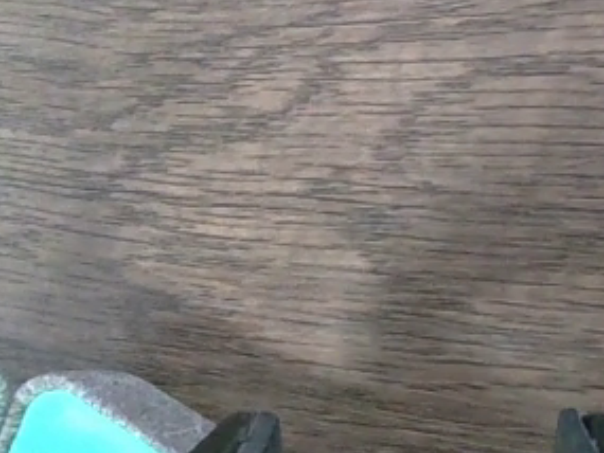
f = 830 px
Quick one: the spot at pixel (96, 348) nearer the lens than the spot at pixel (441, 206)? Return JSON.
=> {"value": false}
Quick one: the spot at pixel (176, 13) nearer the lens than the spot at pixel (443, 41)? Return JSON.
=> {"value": false}
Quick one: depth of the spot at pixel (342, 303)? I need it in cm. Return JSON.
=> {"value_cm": 11.7}
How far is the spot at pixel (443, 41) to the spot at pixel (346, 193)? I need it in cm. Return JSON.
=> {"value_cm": 2.5}
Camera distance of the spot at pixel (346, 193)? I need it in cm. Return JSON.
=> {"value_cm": 11.8}
